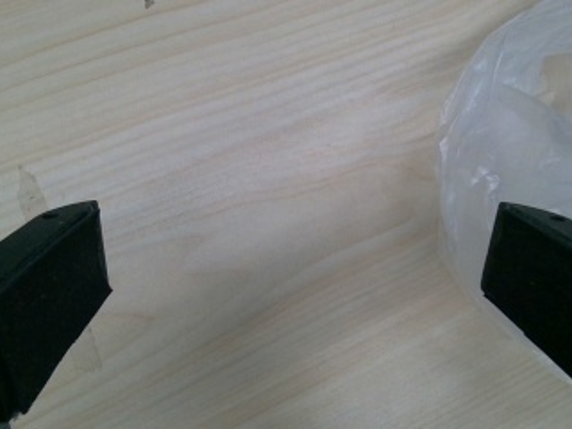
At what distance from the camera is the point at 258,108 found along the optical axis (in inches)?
6.87

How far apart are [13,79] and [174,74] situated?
0.072 metres

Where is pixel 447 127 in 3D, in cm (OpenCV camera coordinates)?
(7.3, -3.9, 17.9)

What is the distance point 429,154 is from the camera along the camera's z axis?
0.175 meters

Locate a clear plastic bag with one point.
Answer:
(549,115)

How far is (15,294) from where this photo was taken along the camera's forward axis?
6.0 cm

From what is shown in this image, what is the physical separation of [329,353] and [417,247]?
5.6 centimetres

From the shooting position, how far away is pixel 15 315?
0.060 metres

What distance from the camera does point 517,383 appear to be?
0.503 ft

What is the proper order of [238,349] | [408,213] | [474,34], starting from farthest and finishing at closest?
[474,34]
[408,213]
[238,349]

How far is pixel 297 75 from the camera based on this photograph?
181 mm

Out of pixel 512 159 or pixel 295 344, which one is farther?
pixel 512 159

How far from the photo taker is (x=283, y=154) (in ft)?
0.556

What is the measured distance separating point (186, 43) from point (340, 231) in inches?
4.45

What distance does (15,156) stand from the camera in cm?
15.9

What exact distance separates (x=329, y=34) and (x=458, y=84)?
0.214 feet

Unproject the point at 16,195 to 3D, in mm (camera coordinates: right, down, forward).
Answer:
(-112, -8, 155)
